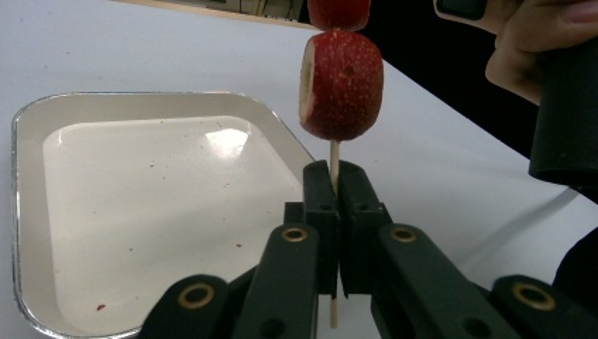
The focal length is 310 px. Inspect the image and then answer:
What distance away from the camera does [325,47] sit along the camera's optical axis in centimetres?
7.9

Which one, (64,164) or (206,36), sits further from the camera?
(206,36)

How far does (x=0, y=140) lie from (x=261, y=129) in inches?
5.99

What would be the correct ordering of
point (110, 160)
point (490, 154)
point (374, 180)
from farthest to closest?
point (490, 154), point (374, 180), point (110, 160)

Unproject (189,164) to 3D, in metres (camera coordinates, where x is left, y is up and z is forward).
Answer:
(0.068, 0.003, 0.189)

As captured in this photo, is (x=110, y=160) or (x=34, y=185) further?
(x=110, y=160)

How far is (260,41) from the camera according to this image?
403 mm

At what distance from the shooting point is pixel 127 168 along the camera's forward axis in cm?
17.1

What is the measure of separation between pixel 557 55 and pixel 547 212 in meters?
0.254

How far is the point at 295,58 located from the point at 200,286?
1.236 feet

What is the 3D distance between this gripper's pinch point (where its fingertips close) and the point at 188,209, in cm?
8.6

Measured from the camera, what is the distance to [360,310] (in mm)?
154

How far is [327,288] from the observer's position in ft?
0.253

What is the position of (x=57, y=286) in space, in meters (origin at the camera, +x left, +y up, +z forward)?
(0.094, -0.045, 0.118)

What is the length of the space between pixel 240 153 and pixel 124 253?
99 mm

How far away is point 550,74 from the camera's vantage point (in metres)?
0.105

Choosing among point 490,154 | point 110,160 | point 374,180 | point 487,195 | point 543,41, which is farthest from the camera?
point 490,154

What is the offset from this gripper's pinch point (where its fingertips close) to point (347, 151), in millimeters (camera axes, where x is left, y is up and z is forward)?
(-32, 23, 151)

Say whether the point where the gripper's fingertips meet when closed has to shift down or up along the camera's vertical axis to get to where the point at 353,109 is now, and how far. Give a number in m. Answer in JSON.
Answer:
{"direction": "up", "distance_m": 0.023}

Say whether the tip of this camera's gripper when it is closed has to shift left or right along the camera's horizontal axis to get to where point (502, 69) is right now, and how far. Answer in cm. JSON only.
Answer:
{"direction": "right", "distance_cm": 6.9}

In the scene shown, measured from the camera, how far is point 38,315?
9.8cm

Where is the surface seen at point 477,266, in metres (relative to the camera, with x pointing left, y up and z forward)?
(-0.121, -0.065, 0.206)

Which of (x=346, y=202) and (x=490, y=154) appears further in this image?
(x=490, y=154)

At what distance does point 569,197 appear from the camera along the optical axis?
334mm

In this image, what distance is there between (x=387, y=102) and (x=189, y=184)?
0.928 ft

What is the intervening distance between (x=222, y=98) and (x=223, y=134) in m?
0.032

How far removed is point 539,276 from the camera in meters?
0.218
